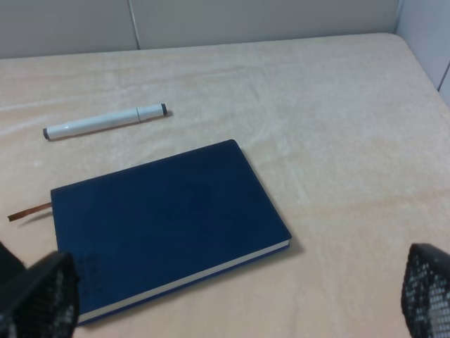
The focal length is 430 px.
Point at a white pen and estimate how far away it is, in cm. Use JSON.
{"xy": [133, 115], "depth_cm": 53.1}
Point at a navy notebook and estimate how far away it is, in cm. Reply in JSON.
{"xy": [150, 229], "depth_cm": 41.4}
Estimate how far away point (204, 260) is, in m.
0.391
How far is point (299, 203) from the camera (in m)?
0.453
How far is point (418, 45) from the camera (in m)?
0.613
